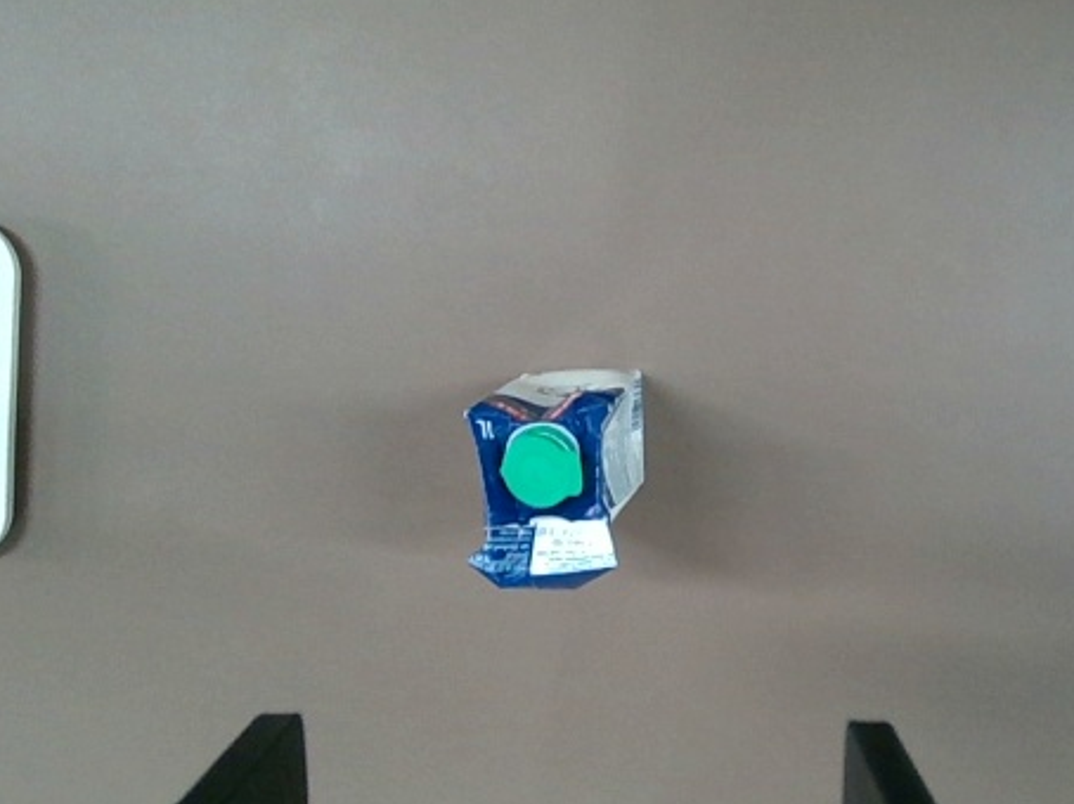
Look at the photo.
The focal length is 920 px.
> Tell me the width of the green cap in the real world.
Something like 3.2 cm.
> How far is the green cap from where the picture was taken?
Somewhere near 37.0 cm.
